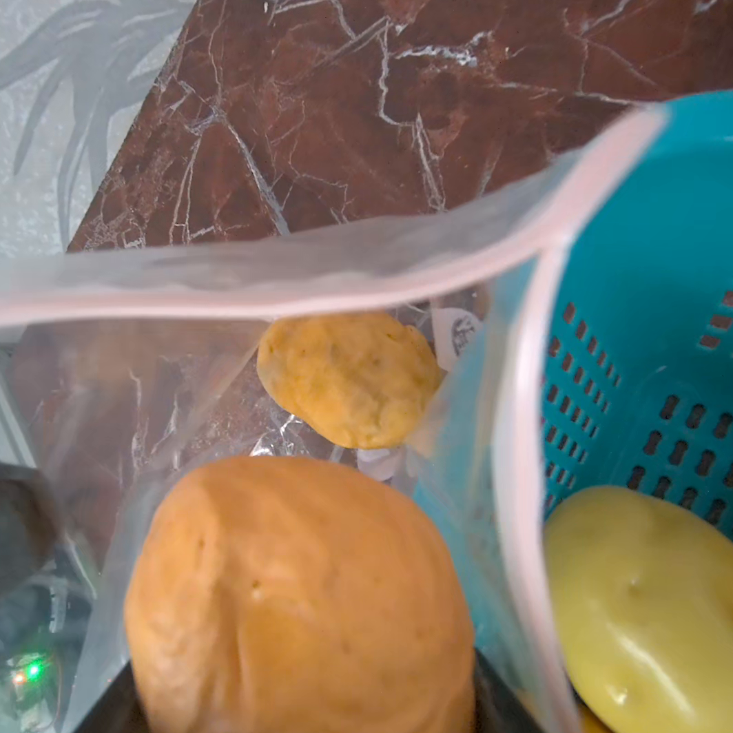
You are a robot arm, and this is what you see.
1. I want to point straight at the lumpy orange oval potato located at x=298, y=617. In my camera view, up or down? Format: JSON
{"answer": "up"}
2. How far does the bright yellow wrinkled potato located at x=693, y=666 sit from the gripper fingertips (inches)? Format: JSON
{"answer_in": 4.9}
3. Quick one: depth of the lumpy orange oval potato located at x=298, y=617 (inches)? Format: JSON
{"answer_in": 2.6}
